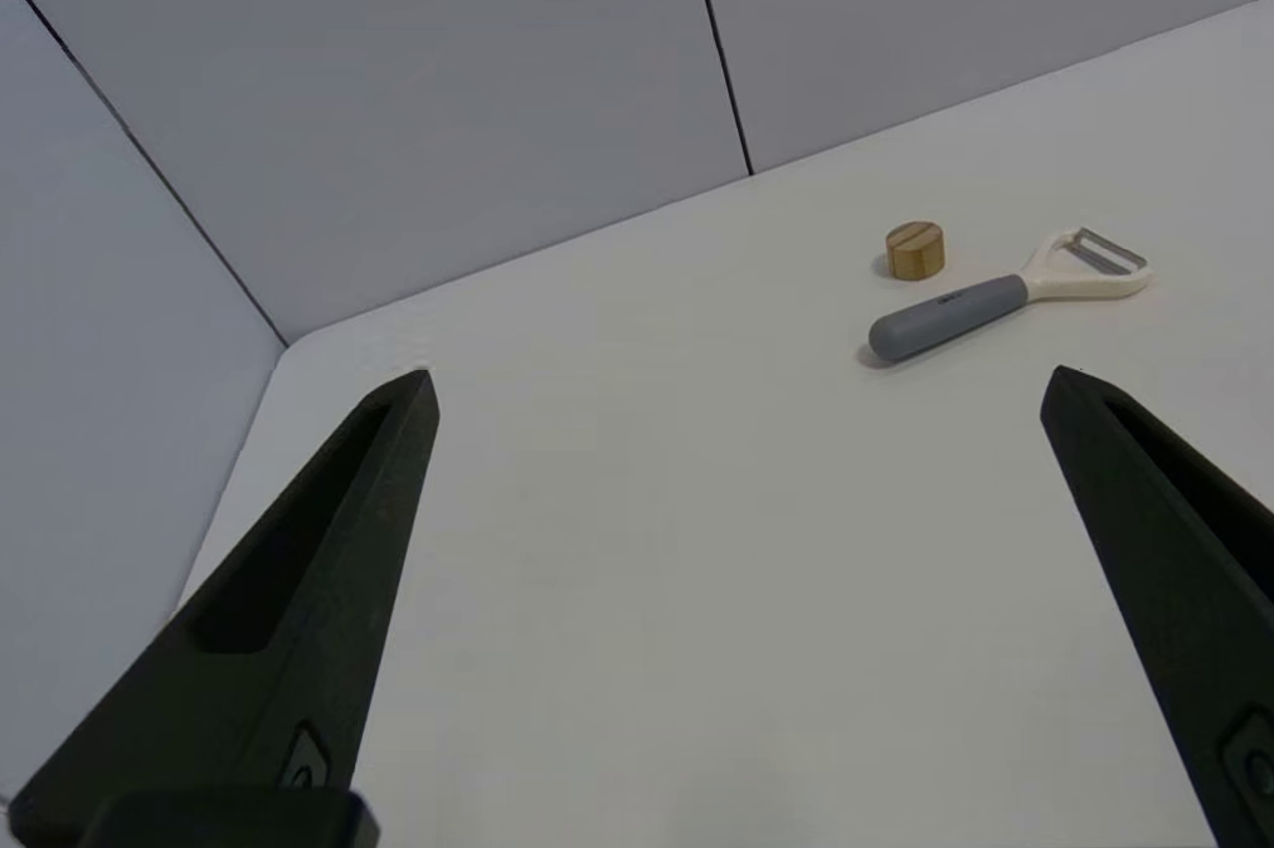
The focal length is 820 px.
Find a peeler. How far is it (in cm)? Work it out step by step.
Position in the image: (909, 330)
Endpoints: (871, 327), (1134, 252)
Size in the image = sqrt((1134 - 871)**2 + (327 - 252)**2) = 273 px
Real size ~ 15.0 cm
Depth = focal length * real size / size in the image = 820 * 15.0 / 273 = 45.1 cm
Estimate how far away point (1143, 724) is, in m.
0.264
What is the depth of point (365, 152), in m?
0.579
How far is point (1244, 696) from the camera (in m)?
0.079
